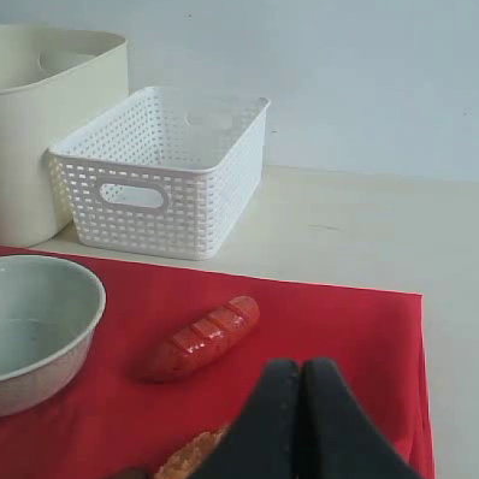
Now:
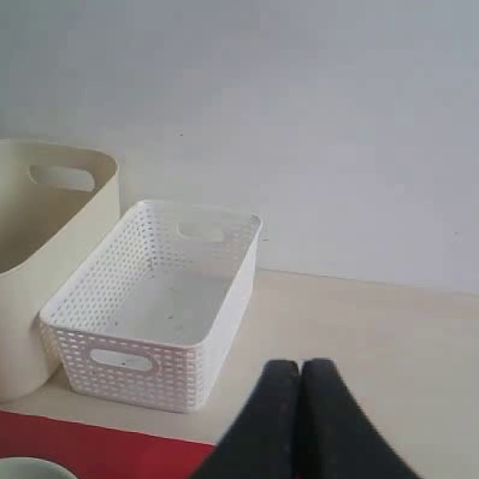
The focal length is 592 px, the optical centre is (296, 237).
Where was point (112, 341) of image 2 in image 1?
[122, 172]
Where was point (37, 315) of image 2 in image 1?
[46, 152]
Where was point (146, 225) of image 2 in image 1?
[153, 110]
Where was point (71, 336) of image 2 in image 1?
[81, 170]
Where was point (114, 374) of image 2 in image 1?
[124, 216]
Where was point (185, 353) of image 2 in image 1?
[196, 181]
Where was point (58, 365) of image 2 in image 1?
[67, 221]
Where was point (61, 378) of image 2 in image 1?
[71, 234]
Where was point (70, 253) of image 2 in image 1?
[80, 101]
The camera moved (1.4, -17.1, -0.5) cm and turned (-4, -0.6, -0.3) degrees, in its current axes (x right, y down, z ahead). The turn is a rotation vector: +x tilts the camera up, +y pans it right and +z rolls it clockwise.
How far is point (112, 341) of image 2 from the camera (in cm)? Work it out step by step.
Match in image 1: (122, 172)
Lens distortion: small
With the camera's turn undone = (122, 172) rotated by (4, 0.6, 0.3) degrees = (127, 129)
Disparity in y = 129 − 341 = -212 px
Pixels from centre = 129 − 237 = -108 px
Depth = (focal length × move down − pixels from centre × move ahead) ÷ disparity = (592 × (-17.1) − (-108) × (-0.5)) ÷ (-212) = (-10123.2 − 54) ÷ (-212) = -10177.2 ÷ (-212) = 48.0 cm
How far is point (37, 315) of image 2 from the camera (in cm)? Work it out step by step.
Match in image 1: (46, 152)
Lens distortion: small
With the camera's turn undone = (46, 152) rotated by (4, 0.6, 0.3) degrees = (51, 108)
Disparity in y = 108 − 315 = -207 px
Pixels from centre = 108 − 237 = -129 px
Depth = (focal length × move down − pixels from centre × move ahead) ÷ disparity = (592 × (-17.1) − (-129) × (-0.5)) ÷ (-207) = (-10123.2 − 64.5) ÷ (-207) = -10187.7 ÷ (-207) = 49.2 cm
